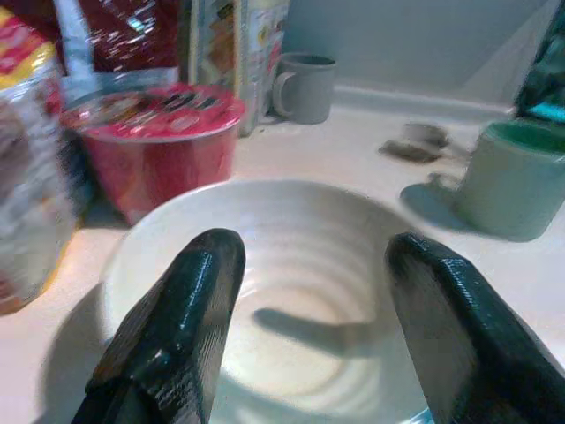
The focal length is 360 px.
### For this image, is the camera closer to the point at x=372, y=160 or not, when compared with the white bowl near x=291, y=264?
no

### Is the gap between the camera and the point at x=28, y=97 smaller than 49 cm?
yes

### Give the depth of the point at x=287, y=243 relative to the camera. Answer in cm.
22.4

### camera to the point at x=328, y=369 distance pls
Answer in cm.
19.5

